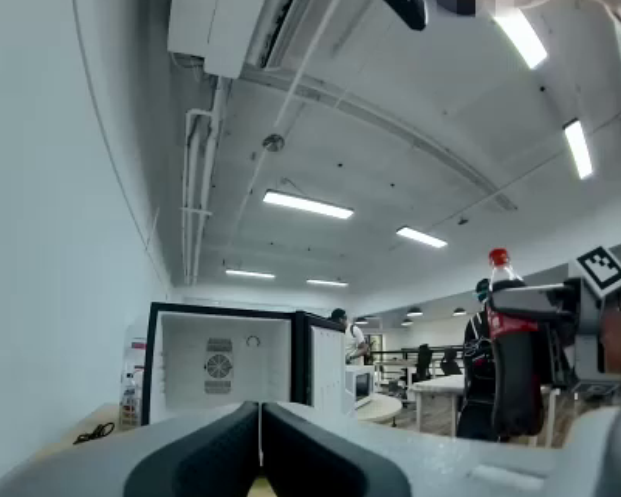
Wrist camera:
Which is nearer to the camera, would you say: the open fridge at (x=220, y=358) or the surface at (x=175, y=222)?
open fridge at (x=220, y=358)
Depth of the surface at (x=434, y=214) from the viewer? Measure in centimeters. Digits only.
467.3
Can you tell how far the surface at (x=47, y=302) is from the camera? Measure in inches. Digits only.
20.1
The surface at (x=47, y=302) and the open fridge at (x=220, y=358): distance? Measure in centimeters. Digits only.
72.1
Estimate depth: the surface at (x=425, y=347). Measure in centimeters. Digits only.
458.1
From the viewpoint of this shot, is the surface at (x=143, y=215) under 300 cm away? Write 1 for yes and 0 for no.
1
